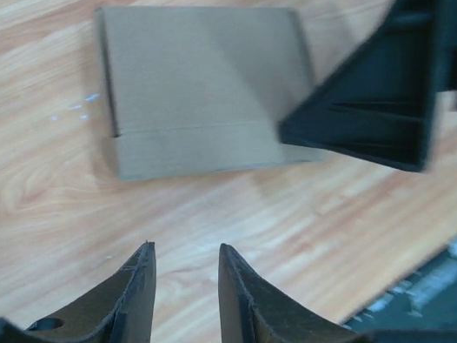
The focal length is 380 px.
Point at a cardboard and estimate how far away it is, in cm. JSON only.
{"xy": [207, 69], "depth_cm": 21.7}
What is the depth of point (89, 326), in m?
0.072
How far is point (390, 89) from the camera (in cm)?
16.7
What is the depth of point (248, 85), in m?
0.221
